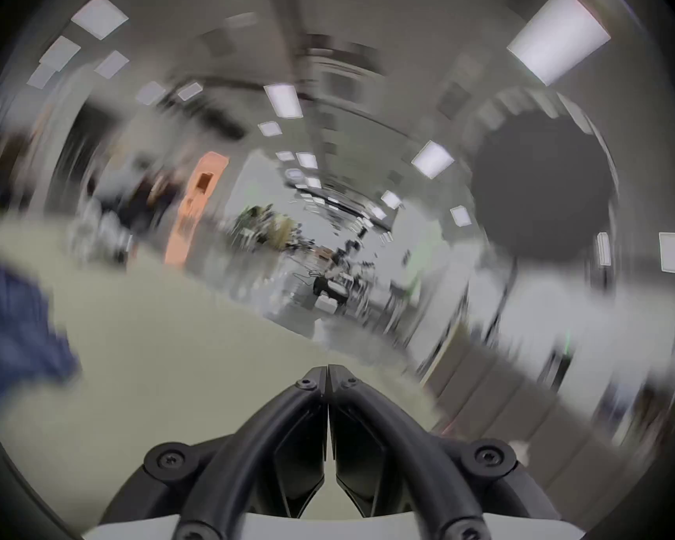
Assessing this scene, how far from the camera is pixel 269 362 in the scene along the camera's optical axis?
0.64m

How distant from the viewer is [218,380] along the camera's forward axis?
0.43 meters

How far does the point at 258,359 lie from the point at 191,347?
0.21m

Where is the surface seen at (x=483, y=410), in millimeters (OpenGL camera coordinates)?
(502, -476, -556)

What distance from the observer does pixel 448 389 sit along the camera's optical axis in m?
0.78

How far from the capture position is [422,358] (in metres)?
2.49

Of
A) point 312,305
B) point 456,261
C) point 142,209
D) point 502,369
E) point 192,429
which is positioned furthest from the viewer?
point 312,305

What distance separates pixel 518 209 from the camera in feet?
2.71

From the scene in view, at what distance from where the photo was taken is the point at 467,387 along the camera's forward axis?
2.265 feet

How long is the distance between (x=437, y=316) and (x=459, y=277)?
0.60 meters

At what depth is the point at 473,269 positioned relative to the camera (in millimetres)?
2422

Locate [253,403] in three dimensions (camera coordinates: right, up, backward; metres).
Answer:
(-0.194, -0.312, -0.437)

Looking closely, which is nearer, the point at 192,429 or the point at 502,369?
the point at 192,429

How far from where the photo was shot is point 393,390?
2.927 ft

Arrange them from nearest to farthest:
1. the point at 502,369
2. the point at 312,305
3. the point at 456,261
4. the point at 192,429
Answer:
the point at 192,429
the point at 502,369
the point at 456,261
the point at 312,305

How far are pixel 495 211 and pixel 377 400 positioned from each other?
1.20 meters

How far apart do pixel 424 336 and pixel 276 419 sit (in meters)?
3.10

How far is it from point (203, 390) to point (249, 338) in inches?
12.78

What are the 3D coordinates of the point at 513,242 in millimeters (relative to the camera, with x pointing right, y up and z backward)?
(895, 141, -905)

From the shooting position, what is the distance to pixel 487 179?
0.88 meters

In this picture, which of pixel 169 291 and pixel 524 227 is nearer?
pixel 169 291

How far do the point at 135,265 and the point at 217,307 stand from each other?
36.9 centimetres
